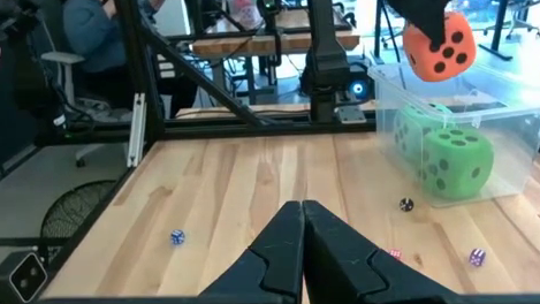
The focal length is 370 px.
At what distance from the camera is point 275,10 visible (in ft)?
5.707

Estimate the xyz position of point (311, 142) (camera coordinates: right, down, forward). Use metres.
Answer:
(0.082, -0.019, 0.747)

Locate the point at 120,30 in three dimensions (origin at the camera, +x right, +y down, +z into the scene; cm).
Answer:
(-28.0, -22.7, 70.4)

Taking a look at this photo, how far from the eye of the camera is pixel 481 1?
371.2 centimetres

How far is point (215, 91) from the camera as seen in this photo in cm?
74.7

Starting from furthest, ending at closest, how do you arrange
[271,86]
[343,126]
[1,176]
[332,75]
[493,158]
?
[271,86] > [1,176] > [343,126] > [332,75] > [493,158]

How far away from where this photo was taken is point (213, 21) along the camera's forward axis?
2.026 meters

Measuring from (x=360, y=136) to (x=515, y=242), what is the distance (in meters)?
0.354

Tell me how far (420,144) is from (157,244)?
38.7cm

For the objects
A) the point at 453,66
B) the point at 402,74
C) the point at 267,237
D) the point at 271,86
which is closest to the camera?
the point at 267,237

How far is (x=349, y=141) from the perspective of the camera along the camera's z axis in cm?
73.9

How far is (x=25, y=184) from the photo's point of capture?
238.7 cm

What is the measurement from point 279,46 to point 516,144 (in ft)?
4.326

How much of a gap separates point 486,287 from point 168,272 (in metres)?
0.361

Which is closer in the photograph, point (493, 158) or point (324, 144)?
point (493, 158)

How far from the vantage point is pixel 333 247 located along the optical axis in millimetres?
77

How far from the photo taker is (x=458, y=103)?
60.8 centimetres

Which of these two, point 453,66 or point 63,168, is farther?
point 63,168

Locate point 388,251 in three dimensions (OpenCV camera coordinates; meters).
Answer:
(0.146, 0.123, 0.460)

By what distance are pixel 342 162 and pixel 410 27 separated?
25.0 cm

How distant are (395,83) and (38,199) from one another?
230.2cm

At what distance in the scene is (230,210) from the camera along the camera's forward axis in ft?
1.850

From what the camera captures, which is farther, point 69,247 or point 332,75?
point 332,75
